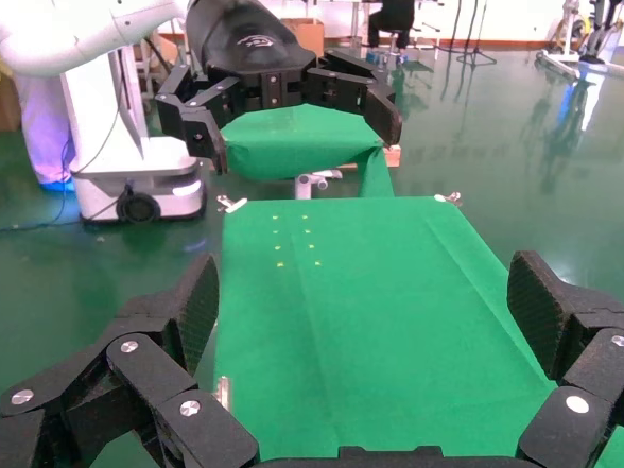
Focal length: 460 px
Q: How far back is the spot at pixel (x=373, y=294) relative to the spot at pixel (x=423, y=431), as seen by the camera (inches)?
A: 9.4
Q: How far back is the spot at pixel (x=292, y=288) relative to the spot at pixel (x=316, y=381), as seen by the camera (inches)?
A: 7.2
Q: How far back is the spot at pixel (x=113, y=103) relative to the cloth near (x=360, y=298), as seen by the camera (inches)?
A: 41.9
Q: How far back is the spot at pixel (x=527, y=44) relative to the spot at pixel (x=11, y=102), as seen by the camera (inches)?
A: 86.6
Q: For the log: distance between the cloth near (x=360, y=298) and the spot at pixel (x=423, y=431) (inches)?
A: 11.1
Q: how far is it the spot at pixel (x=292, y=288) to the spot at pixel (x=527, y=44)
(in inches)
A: 220.0
